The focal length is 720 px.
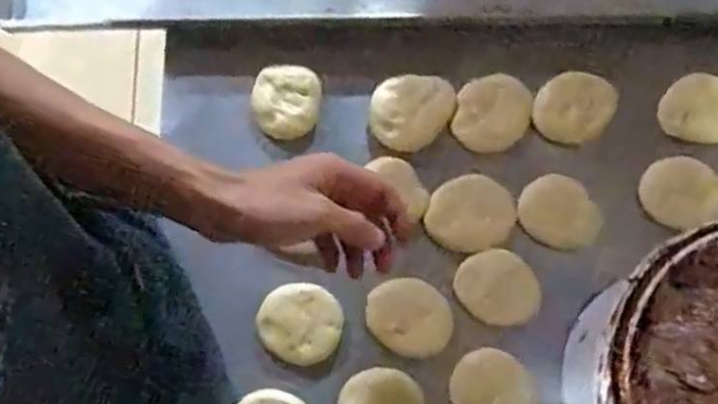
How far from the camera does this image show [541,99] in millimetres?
679

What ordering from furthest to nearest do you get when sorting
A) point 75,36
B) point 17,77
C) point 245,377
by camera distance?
point 75,36 > point 245,377 > point 17,77

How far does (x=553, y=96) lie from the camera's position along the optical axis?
26.76 inches

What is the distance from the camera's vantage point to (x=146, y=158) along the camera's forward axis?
0.440 metres

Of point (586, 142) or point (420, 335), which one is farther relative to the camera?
point (586, 142)

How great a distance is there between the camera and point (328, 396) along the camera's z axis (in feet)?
1.998

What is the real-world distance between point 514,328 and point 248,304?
236 mm

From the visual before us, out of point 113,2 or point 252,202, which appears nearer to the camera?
point 252,202

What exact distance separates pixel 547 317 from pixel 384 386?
159mm

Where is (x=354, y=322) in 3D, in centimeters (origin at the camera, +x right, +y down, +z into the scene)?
(-0.4, 10.6, 62.7)

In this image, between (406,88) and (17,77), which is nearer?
(17,77)

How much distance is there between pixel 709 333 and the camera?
464 millimetres

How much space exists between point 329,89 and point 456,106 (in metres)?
0.121

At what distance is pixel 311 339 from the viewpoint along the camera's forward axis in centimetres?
61.2

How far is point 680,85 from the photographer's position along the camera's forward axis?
680 mm

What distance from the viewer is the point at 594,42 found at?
690 mm

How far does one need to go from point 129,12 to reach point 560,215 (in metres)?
0.443

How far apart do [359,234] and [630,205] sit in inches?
12.06

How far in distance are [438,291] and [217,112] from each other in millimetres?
261

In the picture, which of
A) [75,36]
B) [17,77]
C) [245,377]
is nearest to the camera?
[17,77]

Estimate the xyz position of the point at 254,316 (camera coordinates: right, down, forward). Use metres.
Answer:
(-0.091, 0.100, 0.618)

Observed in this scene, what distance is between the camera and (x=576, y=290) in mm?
640

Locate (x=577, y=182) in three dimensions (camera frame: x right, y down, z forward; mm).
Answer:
(200, -17, 666)
